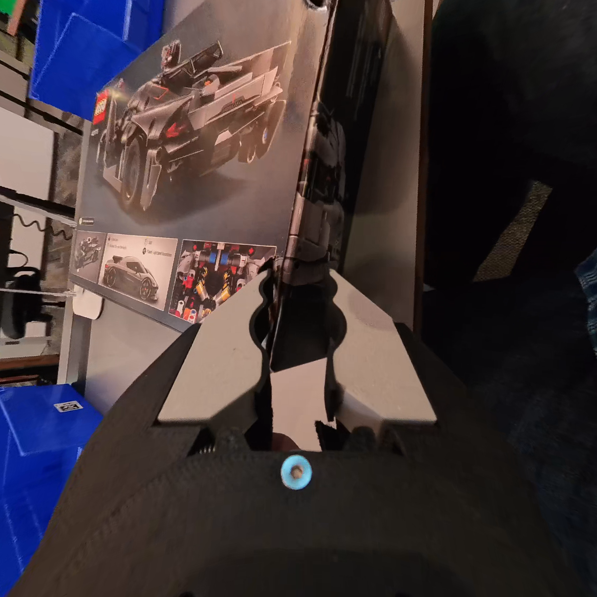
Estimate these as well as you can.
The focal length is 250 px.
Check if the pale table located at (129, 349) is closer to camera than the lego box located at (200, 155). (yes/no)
No.
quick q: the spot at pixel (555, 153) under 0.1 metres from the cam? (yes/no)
No.
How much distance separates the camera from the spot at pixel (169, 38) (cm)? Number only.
22.3
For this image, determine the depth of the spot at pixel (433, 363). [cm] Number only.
7.7
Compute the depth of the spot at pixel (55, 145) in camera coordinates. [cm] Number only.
359.9
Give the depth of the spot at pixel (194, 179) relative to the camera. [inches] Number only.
7.5
